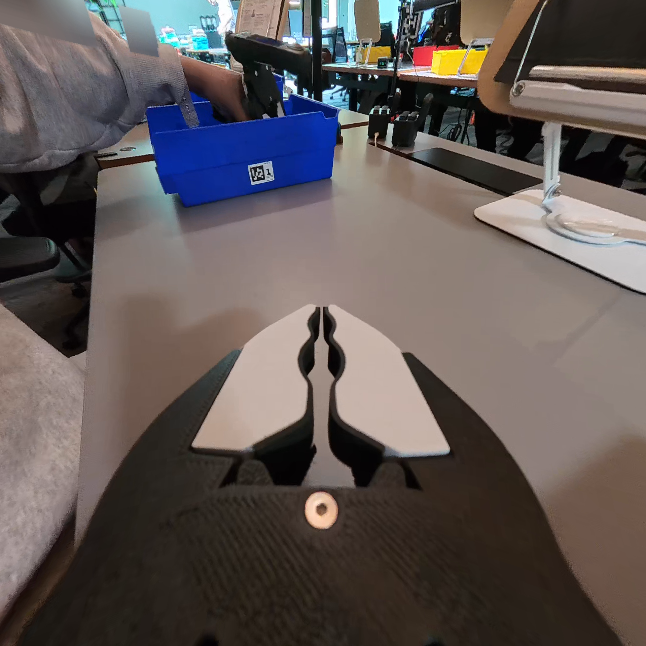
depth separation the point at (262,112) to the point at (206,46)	378 centimeters
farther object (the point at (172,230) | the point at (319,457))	the point at (172,230)
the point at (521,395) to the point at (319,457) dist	15 centimeters
